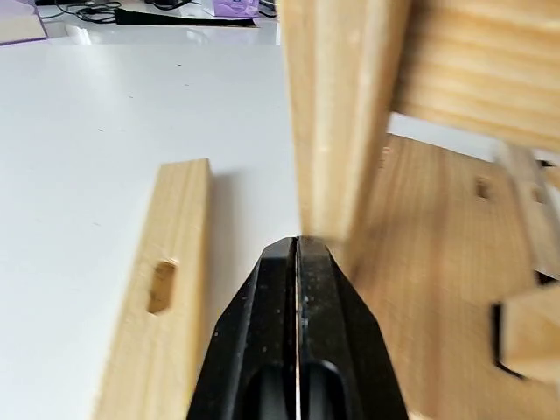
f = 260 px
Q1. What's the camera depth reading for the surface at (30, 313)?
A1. The camera is separated from the surface at (30, 313) by 12.5 cm.

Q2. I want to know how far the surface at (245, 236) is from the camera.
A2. The surface at (245, 236) sits 17.5 cm from the camera.

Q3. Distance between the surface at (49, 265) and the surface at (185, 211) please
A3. The surface at (49, 265) and the surface at (185, 211) sit about 7.6 cm from each other.

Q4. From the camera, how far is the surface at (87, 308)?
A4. From the viewpoint of this photo, the surface at (87, 308) is 13.1 cm away.

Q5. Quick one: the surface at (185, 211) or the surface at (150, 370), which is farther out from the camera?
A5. Of the surface at (150, 370) and the surface at (185, 211), the one with the larger depth is the surface at (185, 211).

